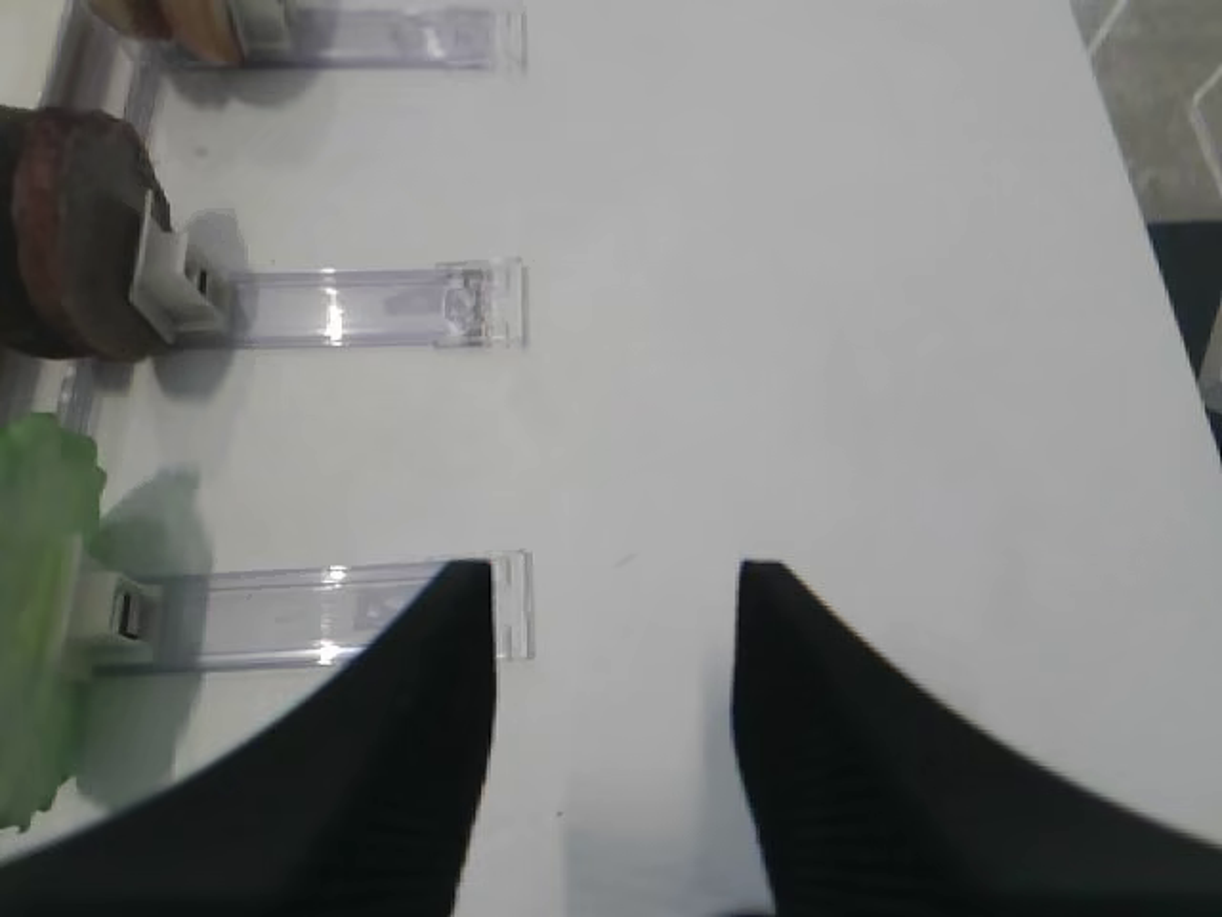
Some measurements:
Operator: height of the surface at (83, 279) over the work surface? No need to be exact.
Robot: 3 inches
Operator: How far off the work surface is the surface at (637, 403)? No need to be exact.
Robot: 0 inches
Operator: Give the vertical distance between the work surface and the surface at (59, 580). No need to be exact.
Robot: 2 inches
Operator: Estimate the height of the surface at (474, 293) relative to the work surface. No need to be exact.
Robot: 0 inches
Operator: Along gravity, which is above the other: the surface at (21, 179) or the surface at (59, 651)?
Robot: the surface at (21, 179)
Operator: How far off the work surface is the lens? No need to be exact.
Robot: 13 inches
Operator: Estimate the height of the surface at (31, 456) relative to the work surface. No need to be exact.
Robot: 3 inches
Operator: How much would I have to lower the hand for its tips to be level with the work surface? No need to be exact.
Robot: 8 inches
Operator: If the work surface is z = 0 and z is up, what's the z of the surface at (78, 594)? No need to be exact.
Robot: 2 inches
